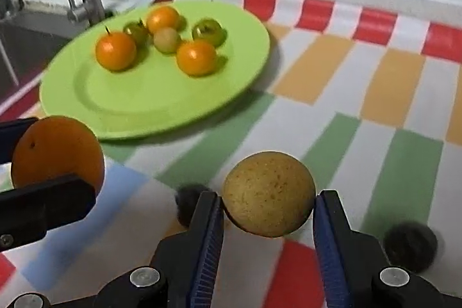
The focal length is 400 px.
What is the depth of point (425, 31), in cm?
36.3
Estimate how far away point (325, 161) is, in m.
0.26
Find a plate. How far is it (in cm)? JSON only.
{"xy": [109, 105], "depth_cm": 32.0}
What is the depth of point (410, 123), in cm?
28.2
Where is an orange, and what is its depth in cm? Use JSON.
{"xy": [57, 153], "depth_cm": 13.7}
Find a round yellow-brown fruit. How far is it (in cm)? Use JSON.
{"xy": [269, 193], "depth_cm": 11.2}
